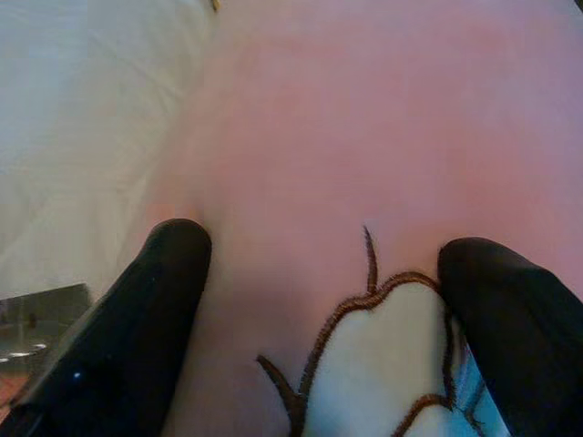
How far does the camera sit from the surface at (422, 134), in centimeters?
11.1 cm
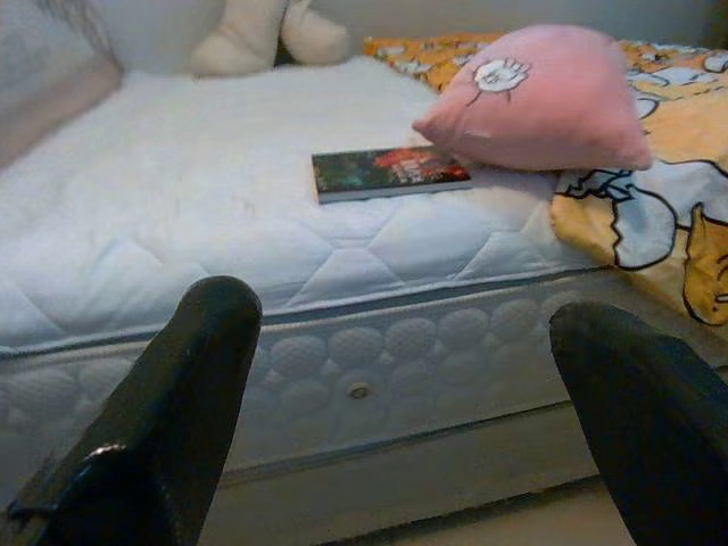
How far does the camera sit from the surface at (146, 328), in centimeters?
47.5 cm
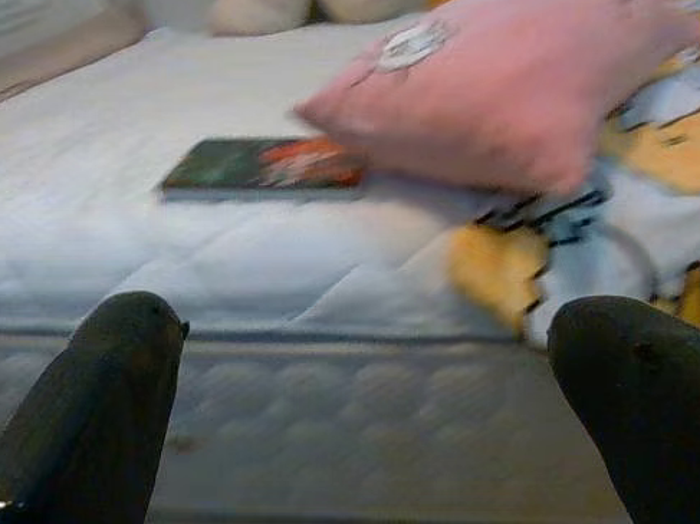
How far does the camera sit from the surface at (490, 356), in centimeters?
49.0 cm
